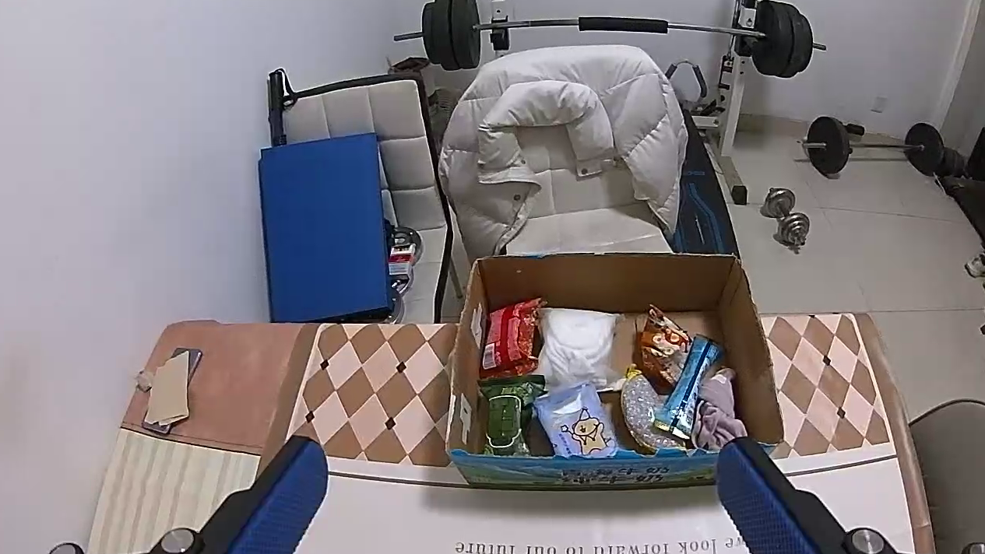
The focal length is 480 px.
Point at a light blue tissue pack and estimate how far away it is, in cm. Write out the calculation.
Position in the image: (578, 421)
Endpoints: (544, 433), (610, 414)
Span in the image = sqrt((610 - 544)**2 + (433 - 414)**2) = 69 px
Physical span ~ 7.4 cm
Distance = focal length * physical span / span in the image = 480 * 7.4 / 69 = 51.5 cm
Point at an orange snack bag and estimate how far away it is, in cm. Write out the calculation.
Position in the image: (663, 347)
Endpoints: (647, 378), (674, 322)
Span in the image = sqrt((674 - 647)**2 + (378 - 322)**2) = 62 px
Physical span ~ 7.4 cm
Distance = focal length * physical span / span in the image = 480 * 7.4 / 62 = 57.3 cm
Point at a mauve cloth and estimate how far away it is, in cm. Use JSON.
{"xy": [718, 421], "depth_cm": 48.4}
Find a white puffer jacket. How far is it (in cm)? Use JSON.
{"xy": [647, 118], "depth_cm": 102.9}
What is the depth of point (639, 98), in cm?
100.6
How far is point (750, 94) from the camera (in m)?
2.03
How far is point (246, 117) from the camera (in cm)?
90.7
